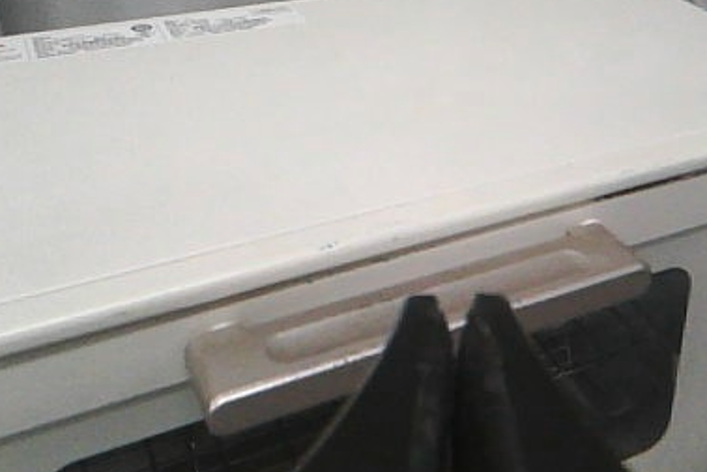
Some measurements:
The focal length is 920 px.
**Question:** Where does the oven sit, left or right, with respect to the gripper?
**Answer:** Left.

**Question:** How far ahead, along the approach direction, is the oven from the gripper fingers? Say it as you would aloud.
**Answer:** One hundred thirty-two millimetres.

